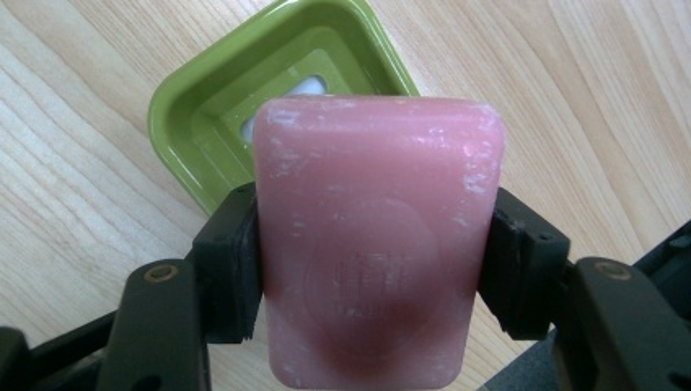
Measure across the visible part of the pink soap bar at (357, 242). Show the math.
Physical span ≈ 5.1 cm
Edges: (261, 242), (484, 242)
Span in pixels = 484 − 261 = 223 px
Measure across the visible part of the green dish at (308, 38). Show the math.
Physical span ≈ 8.8 cm
Edges: (160, 155), (380, 28)
Span in pixels = √((380 − 160)² + (155 − 28)²) = 254 px
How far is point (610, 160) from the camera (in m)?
0.188
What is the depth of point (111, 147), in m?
0.151
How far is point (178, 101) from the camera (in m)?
0.123
